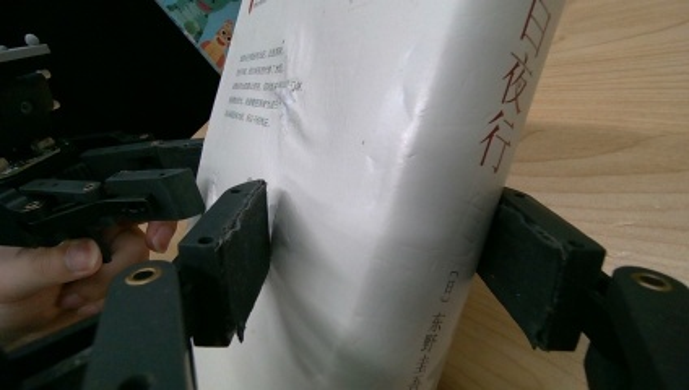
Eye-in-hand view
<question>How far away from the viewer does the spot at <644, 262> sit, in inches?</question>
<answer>5.4</answer>
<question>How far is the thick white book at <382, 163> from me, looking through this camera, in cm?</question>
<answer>7.2</answer>
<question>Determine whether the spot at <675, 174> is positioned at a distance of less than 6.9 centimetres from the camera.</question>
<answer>No.</answer>
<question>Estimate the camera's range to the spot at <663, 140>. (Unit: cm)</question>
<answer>16.5</answer>
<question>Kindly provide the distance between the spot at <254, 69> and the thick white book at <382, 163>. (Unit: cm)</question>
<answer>10.5</answer>
